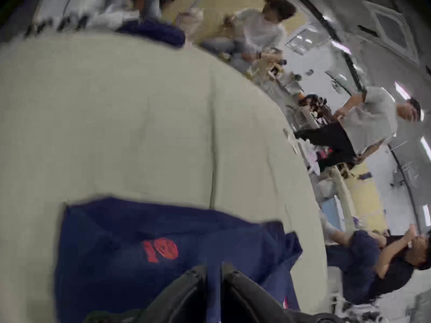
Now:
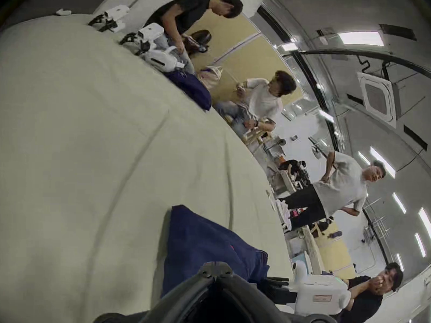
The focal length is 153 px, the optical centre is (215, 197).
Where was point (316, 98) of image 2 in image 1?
[325, 29]
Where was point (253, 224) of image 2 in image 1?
[263, 179]
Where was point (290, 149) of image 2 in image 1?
[307, 84]
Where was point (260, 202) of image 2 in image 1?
[274, 144]
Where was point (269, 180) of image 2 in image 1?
[289, 118]
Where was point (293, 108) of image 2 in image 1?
[302, 42]
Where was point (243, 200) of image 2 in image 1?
[244, 145]
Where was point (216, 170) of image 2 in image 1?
[190, 109]
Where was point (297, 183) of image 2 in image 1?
[321, 120]
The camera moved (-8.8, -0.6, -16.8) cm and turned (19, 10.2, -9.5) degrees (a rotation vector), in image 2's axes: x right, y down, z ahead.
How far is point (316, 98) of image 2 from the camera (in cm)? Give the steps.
In image 1: (325, 29)
Lens distortion: too large to triangulate
Depth by eye ≈ 500.7 cm
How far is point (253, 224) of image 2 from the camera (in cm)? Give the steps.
In image 1: (263, 179)
Lens distortion: small
Corrected for the turn = (263, 179) rotated by (-19, -10.2, 9.5) degrees = (233, 236)
Parallax in x = 233 - 253 = -20 px
Pixels from centre = 233 - 215 = 18 px
Depth = (focal length · move right - pixels from centre · move ahead) / parallax = (153 · (-8.8) - 18 · (-16.8)) / (-20) = (-1346.4 - (-302.4)) / (-20) = -1044 / (-20) = 52.2 cm
